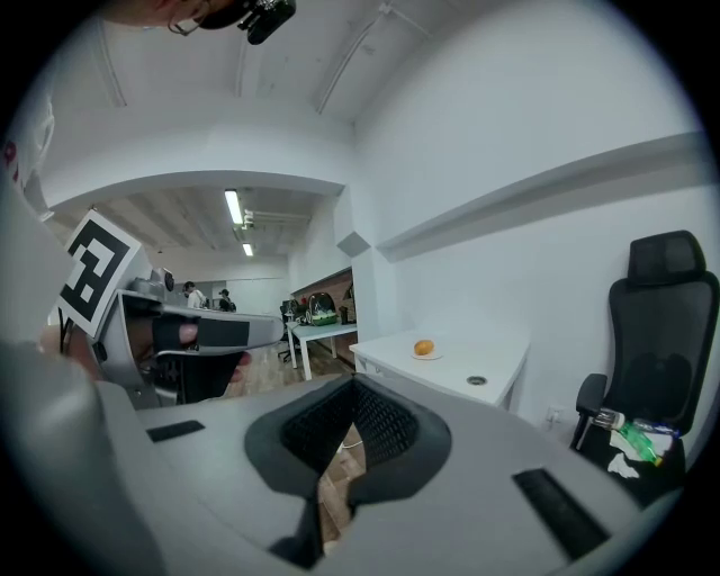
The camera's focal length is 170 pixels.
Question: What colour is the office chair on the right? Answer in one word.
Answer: Black

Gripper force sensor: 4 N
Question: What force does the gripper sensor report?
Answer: 4 N

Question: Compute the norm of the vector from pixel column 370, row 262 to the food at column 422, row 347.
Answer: Approximately 0.94 meters.

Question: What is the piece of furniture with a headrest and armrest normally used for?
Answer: It is normally used for sitting on.

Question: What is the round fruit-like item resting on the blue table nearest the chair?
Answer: It's on a white table, not blue.

